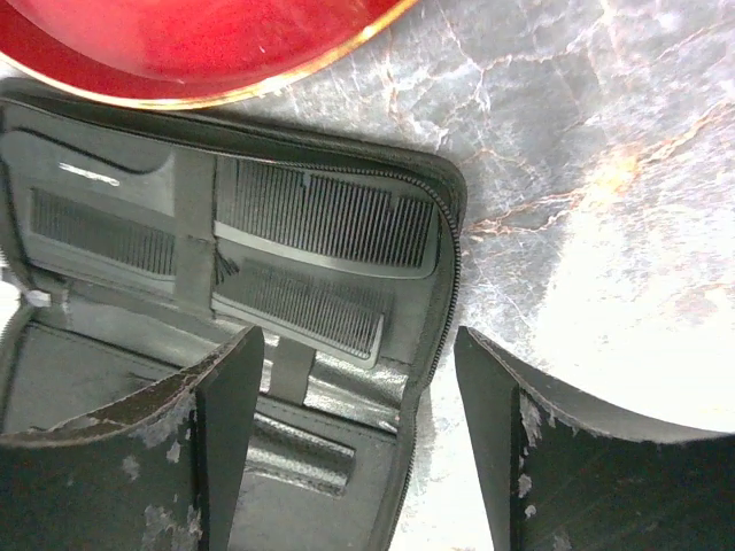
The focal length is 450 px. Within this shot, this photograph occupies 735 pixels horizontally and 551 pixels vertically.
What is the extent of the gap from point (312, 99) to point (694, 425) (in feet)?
0.641

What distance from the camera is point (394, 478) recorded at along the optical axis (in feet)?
0.644

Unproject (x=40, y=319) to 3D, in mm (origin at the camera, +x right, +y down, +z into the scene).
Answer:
(-173, 23, 237)

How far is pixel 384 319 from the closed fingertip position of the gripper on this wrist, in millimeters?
33

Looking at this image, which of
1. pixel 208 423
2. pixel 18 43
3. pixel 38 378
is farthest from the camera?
pixel 38 378

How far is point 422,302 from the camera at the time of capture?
0.174 m

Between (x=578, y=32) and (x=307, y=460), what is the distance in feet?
0.653

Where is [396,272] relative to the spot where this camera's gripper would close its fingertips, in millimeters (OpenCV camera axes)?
(14, -22, 25)

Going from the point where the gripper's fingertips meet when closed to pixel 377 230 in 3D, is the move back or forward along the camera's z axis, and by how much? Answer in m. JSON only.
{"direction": "forward", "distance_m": 0.022}

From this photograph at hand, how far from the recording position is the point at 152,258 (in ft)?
0.674

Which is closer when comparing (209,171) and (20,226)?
(209,171)

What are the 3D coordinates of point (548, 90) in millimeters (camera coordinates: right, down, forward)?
(62, -63, 151)

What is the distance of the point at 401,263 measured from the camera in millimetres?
172

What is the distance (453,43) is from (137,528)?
0.161 metres

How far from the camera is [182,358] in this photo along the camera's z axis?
0.715 ft

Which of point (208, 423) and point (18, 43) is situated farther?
point (18, 43)

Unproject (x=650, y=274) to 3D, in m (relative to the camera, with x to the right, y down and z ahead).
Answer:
(0.103, -0.001, 0.161)

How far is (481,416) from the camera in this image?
11.8cm

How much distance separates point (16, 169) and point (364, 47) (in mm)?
174

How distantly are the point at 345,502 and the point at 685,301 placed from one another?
162mm

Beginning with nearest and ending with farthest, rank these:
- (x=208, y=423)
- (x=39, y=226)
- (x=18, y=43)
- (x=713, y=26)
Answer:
(x=208, y=423), (x=713, y=26), (x=18, y=43), (x=39, y=226)

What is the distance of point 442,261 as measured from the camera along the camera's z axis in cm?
16.6

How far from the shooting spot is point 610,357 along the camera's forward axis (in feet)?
0.571

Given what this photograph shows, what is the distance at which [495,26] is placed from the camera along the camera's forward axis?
15.0 cm

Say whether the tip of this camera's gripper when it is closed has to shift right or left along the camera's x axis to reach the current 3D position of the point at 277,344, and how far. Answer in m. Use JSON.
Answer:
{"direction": "left", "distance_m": 0.038}

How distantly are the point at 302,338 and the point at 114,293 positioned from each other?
0.100m

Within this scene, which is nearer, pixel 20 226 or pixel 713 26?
pixel 713 26
